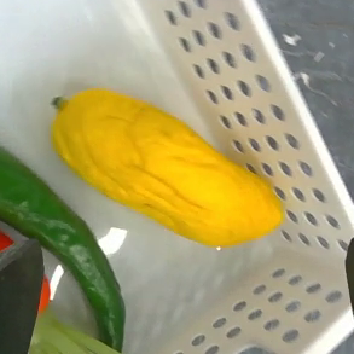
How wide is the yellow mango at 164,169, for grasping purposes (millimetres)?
Approximately 46 millimetres.
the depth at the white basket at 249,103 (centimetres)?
Roughly 24.7 centimetres.
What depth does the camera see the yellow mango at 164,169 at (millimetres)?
238 millimetres or so.
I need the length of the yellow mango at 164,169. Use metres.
close to 0.118 metres
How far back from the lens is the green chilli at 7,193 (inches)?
Somewhere near 8.9 inches.
